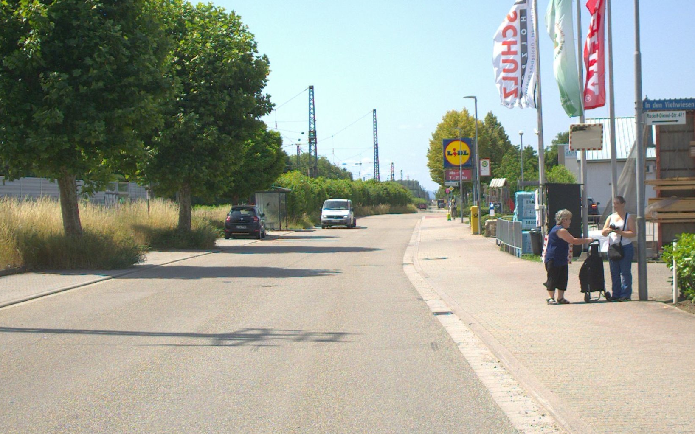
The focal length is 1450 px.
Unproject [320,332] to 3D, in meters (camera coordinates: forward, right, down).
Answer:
(18.30, -0.34, 1.44)

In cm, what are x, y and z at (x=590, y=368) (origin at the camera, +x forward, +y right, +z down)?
(1341, 224, 139)

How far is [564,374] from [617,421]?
113 inches

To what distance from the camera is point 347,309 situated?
73.7 ft

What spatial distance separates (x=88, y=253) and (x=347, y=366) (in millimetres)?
23608

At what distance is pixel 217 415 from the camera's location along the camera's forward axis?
1081cm

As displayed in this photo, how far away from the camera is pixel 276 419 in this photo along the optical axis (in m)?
10.6

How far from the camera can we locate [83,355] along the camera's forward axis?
1546 centimetres

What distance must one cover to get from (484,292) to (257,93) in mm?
28285

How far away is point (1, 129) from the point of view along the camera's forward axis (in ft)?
114

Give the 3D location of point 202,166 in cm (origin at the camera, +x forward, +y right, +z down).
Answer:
(5228, -520, -181)

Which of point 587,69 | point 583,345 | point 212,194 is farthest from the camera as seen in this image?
point 212,194

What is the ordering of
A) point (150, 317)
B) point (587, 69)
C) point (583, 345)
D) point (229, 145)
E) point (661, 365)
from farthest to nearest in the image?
point (229, 145) → point (587, 69) → point (150, 317) → point (583, 345) → point (661, 365)

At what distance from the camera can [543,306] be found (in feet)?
70.8

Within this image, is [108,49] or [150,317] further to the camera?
[108,49]

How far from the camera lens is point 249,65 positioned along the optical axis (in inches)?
2093

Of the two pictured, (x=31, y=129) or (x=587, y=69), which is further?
(x=587, y=69)

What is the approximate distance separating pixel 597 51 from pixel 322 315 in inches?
813

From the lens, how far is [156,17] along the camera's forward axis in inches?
1513

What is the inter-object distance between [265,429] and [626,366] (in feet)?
15.9

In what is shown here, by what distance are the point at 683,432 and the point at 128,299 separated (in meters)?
16.4

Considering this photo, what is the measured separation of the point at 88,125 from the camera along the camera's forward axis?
35.7 metres
